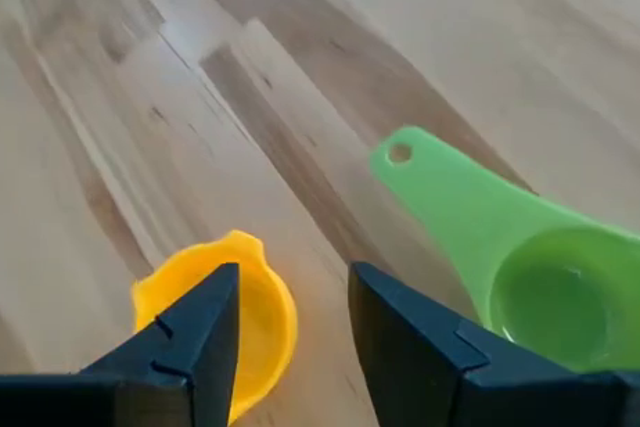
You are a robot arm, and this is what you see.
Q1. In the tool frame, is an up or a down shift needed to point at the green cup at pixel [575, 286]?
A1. down

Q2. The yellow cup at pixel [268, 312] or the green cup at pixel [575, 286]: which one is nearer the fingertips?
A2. the yellow cup

